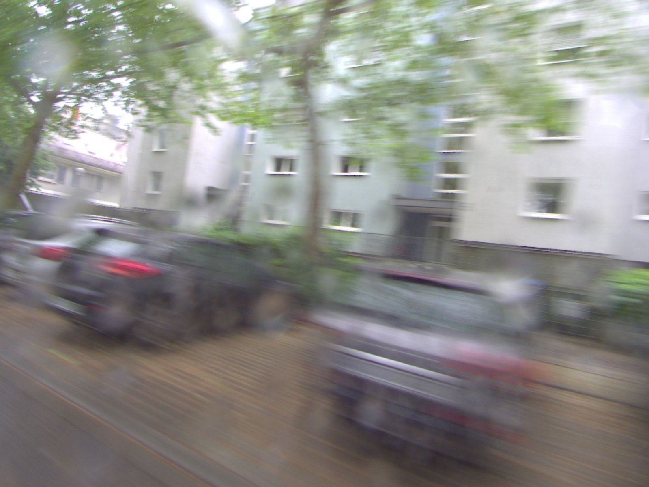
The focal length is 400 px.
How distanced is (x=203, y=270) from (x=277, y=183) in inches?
702

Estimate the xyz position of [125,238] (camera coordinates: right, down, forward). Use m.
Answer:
(-2.50, -0.06, 5.17)

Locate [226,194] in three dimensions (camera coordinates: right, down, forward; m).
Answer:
(-6.11, -2.95, 25.39)

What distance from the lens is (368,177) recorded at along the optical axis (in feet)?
65.2

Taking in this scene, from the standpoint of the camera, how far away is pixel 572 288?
12.0m

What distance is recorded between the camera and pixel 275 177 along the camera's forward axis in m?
23.2

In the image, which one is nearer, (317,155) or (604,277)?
(317,155)

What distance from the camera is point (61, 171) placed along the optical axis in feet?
119

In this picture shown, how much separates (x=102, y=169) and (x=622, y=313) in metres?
40.9

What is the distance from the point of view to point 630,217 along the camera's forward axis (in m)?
13.9

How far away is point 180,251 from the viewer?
5.53 m

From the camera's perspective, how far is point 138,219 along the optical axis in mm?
21001

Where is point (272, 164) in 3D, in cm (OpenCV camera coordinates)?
(-303, -446, 2373)

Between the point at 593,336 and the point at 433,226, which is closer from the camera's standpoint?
the point at 593,336

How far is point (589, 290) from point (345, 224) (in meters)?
12.3

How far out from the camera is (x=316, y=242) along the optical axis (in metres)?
8.87

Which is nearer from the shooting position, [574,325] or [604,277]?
[574,325]

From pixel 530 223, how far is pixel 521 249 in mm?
962

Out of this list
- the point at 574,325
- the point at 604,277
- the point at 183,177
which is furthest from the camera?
the point at 183,177

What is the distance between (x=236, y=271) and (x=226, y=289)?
96 centimetres

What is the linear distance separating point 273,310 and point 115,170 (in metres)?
38.4

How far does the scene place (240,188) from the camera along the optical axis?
91.2 ft

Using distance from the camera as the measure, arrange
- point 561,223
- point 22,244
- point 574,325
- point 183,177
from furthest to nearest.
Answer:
point 183,177, point 561,223, point 574,325, point 22,244
